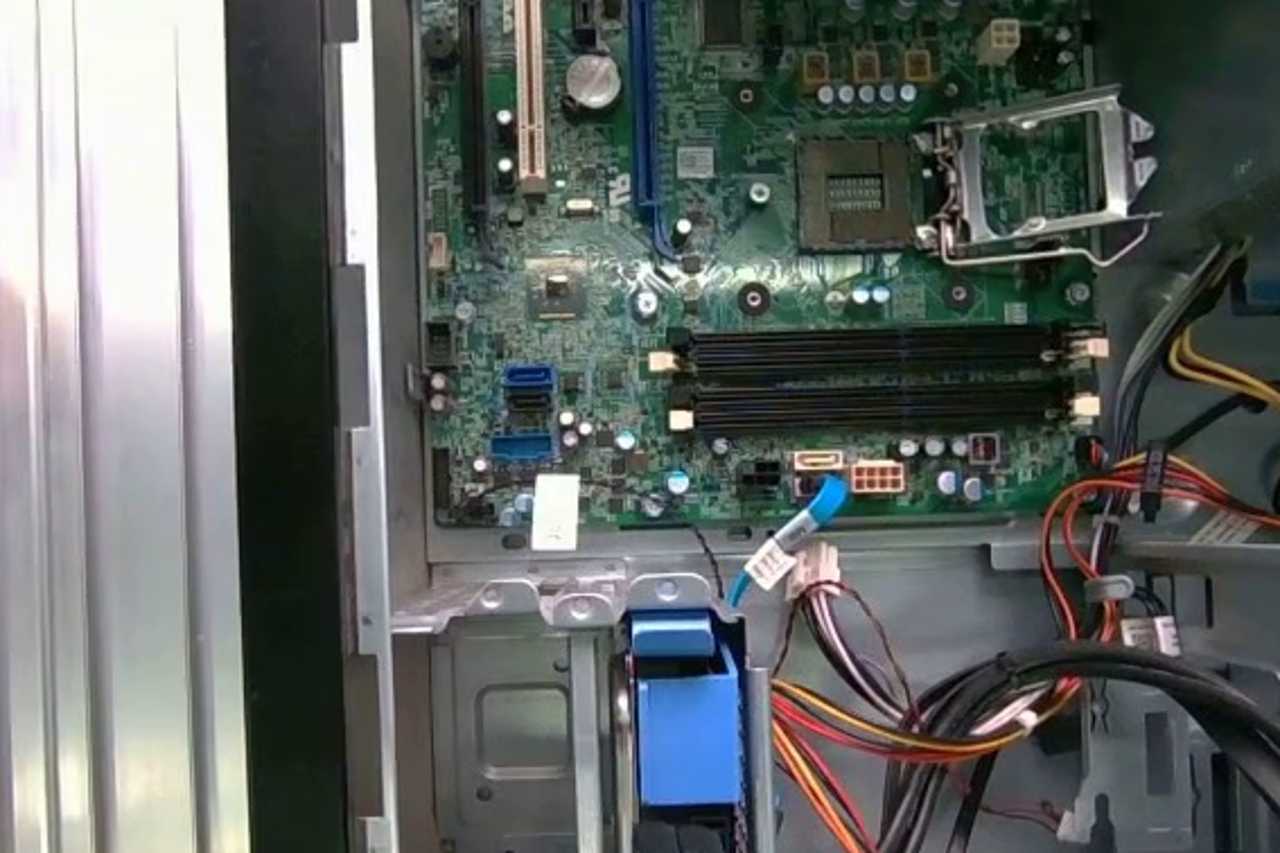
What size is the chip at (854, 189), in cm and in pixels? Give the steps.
Actual span ≈ 4.1 cm
Opposite edges: (853, 139), (857, 250)
Apparent span = sqrt((857 - 853)^2 + (250 - 139)^2) = 111 px
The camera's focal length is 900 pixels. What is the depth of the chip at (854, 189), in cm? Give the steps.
Depth = focal length * actual span / apparent span = 900 * 4.1 / 111 = 33.2 cm
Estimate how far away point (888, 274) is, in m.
0.323
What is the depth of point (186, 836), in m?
0.343
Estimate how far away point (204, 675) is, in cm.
34.3
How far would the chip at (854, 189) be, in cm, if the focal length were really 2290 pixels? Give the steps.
Depth = focal length * actual span / apparent span = 2290 * 4.1 / 111 = 84.6 cm
